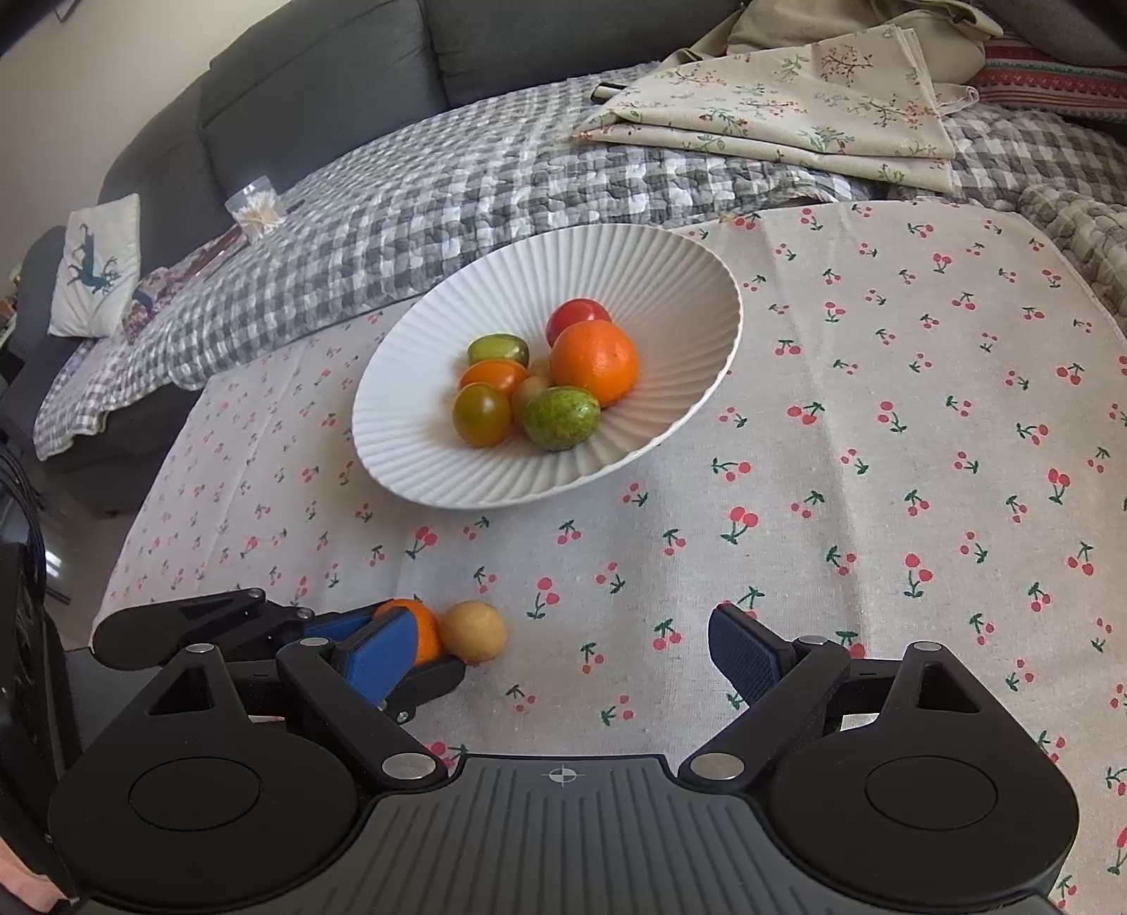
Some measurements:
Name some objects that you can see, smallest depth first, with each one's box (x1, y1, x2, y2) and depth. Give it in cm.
1. light brown ball: [439, 600, 507, 665]; 19.9 cm
2. green fruit: [523, 386, 601, 451]; 21.7 cm
3. green fruit: [452, 382, 511, 448]; 24.2 cm
4. white plate: [352, 224, 742, 510]; 25.5 cm
5. red tomato: [545, 298, 611, 347]; 26.2 cm
6. green fruit: [467, 334, 530, 368]; 28.1 cm
7. floral folded cloth: [575, 25, 977, 192]; 29.6 cm
8. gray checkered blanket: [35, 65, 876, 458]; 40.9 cm
9. clear plastic cup: [225, 176, 286, 243]; 54.7 cm
10. floral folded cloth: [121, 226, 247, 344]; 75.4 cm

